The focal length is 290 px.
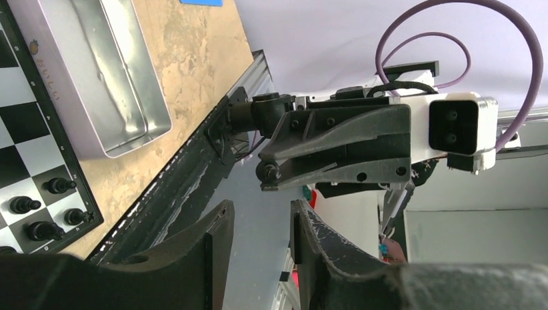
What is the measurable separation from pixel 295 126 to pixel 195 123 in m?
0.329

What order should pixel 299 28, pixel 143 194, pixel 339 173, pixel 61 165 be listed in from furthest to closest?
1. pixel 299 28
2. pixel 143 194
3. pixel 61 165
4. pixel 339 173

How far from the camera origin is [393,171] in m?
0.224

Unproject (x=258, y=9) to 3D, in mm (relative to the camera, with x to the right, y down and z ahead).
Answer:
(-41, -382, 754)

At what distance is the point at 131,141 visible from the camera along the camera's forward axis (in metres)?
0.389

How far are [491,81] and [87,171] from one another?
88.3 cm

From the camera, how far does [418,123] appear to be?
23.4 centimetres

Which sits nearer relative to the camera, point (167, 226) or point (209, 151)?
point (167, 226)

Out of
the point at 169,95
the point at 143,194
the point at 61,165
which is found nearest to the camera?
the point at 61,165

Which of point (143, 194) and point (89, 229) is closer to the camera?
point (89, 229)

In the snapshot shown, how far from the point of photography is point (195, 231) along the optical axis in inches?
3.84

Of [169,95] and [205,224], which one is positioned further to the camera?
[169,95]

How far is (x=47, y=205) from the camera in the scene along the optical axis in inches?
10.90

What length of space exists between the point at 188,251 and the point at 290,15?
0.770 meters

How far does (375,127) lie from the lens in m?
0.214

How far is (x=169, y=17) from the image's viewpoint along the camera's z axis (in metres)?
0.482

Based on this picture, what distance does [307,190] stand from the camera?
1.069 meters

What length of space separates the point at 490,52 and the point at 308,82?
1.495 ft

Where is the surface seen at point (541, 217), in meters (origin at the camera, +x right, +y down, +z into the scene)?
(2.491, 0.583, 2.576)

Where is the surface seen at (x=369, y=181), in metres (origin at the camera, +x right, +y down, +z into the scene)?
(0.075, 0.020, 0.223)

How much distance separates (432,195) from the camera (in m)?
2.861

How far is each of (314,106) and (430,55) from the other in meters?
0.628

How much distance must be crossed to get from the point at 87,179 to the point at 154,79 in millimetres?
148
